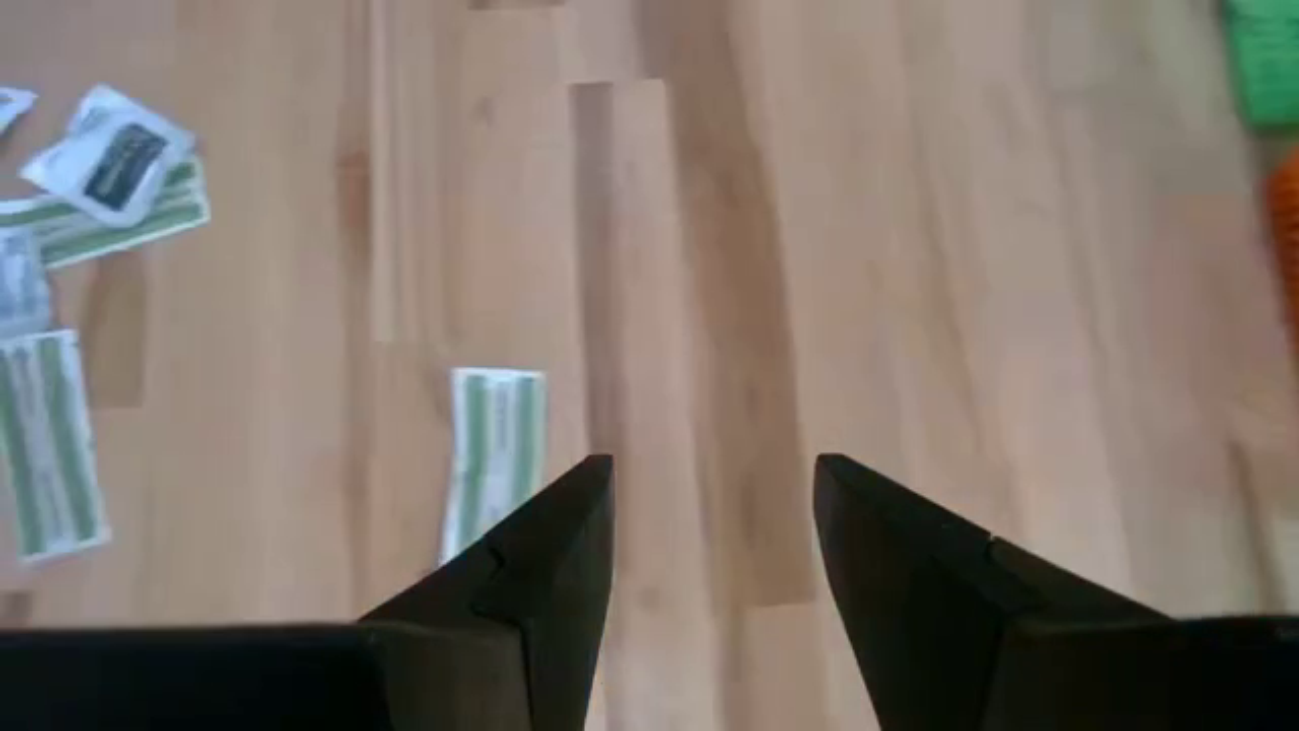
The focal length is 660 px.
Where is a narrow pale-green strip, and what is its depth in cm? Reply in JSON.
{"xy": [61, 407], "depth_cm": 26.5}
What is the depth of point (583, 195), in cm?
28.5
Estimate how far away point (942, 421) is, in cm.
27.3
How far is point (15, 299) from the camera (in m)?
0.271
